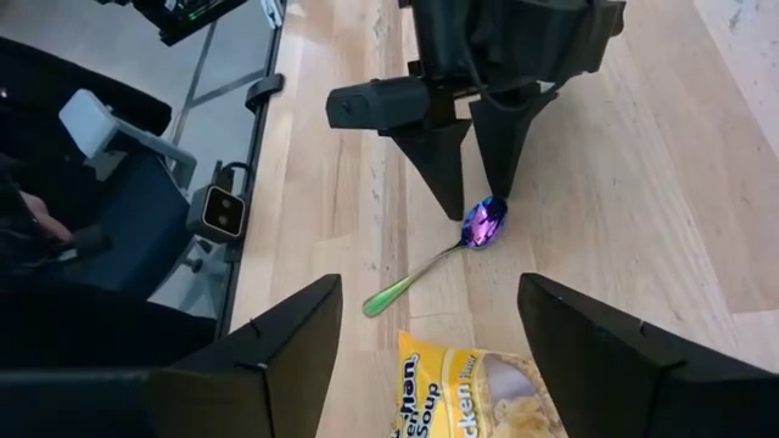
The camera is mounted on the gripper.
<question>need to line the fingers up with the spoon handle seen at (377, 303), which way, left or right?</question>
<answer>Left</answer>
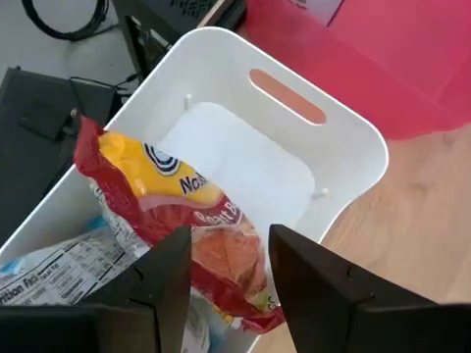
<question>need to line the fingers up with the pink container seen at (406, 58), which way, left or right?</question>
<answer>Right</answer>
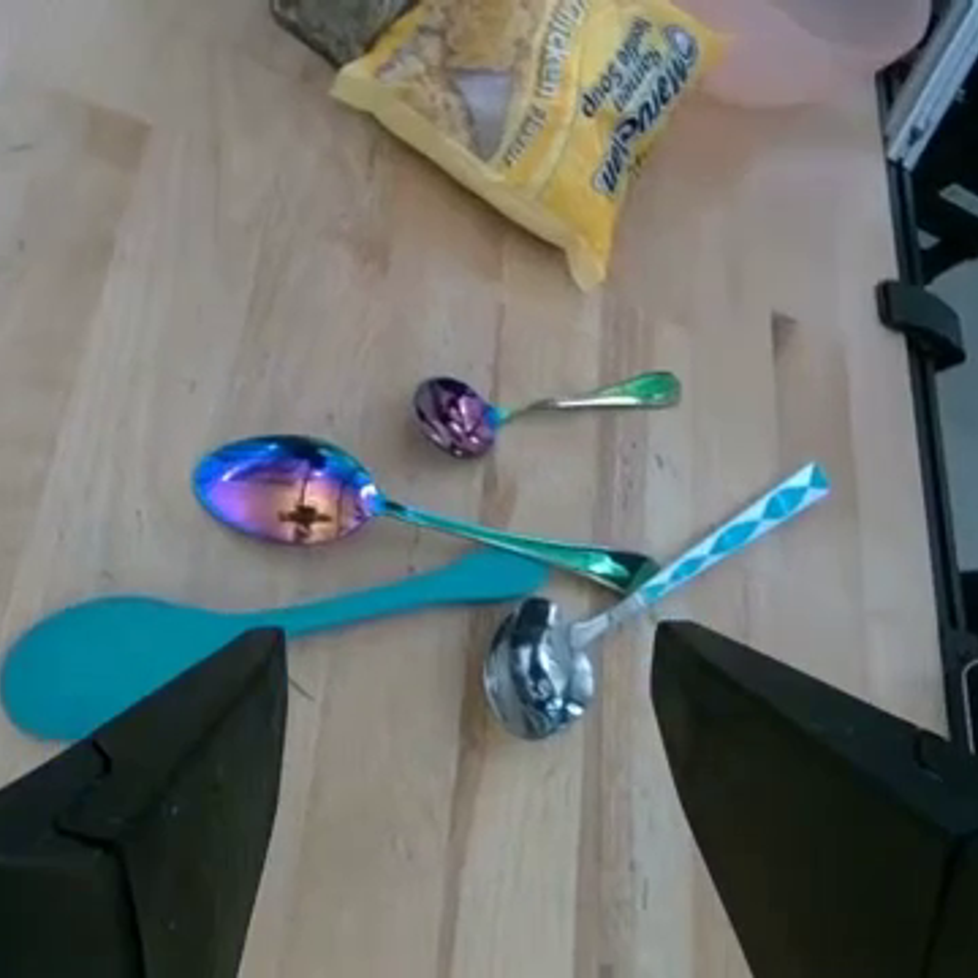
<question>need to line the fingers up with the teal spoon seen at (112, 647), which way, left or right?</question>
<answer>Left</answer>
